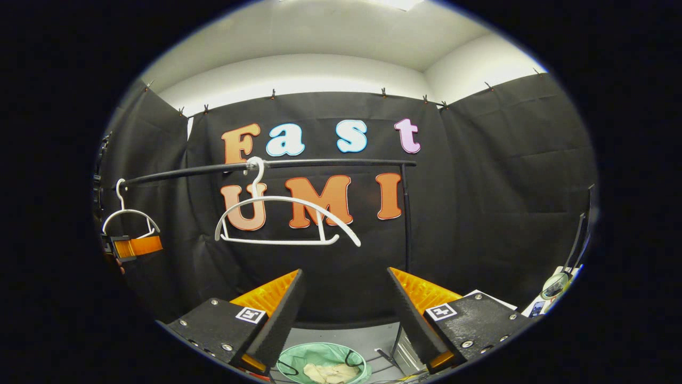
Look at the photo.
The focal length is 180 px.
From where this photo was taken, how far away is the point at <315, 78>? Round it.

The camera is separated from the point at <315, 78> by 42 in.

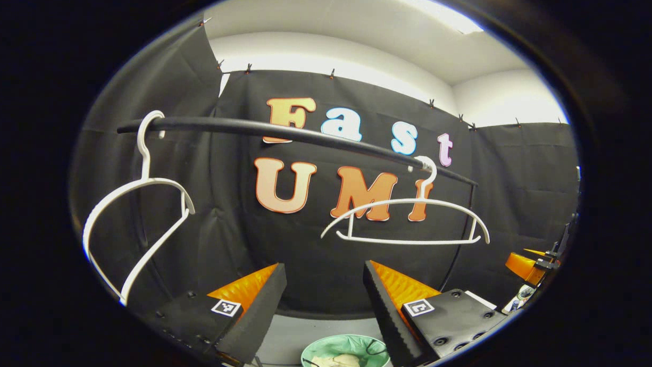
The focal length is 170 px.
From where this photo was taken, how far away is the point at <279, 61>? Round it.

The camera is separated from the point at <279, 61> by 35 in.

